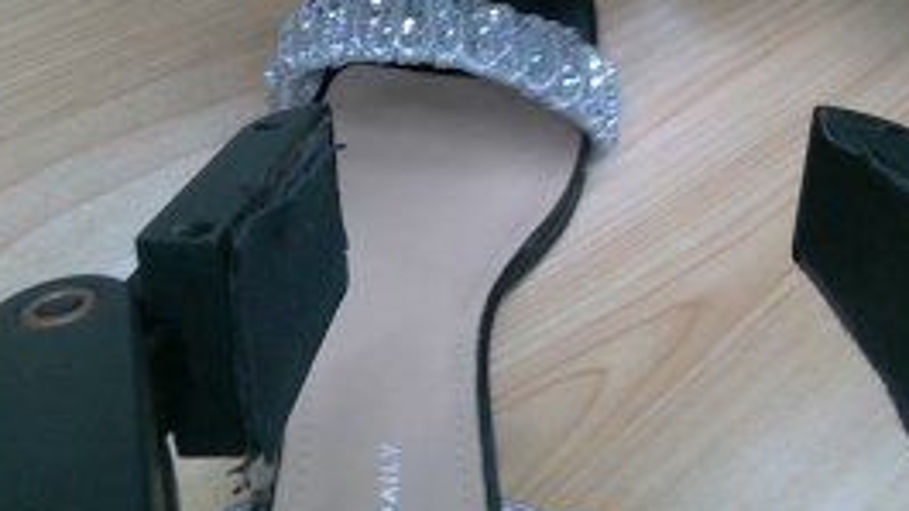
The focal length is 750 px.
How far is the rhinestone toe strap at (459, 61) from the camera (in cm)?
21.6
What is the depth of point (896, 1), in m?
0.312
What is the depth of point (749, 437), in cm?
22.8
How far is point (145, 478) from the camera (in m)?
0.053
